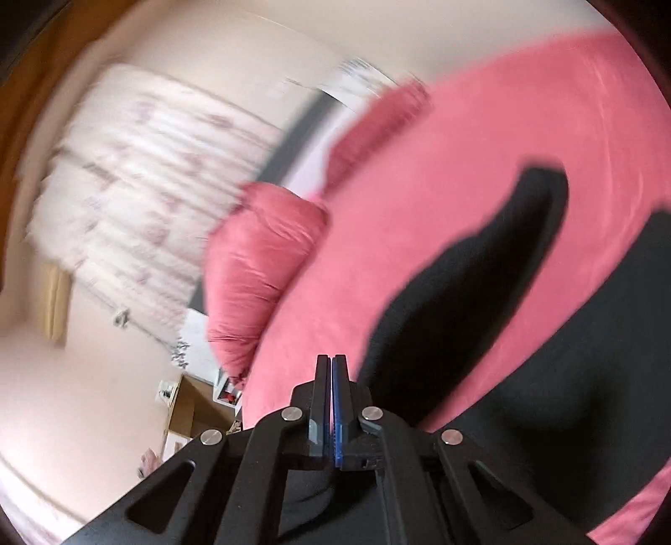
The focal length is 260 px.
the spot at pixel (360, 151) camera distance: 1.06m
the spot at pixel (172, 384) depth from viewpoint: 1.86m
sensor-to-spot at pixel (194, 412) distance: 1.93m
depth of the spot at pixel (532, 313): 0.24m
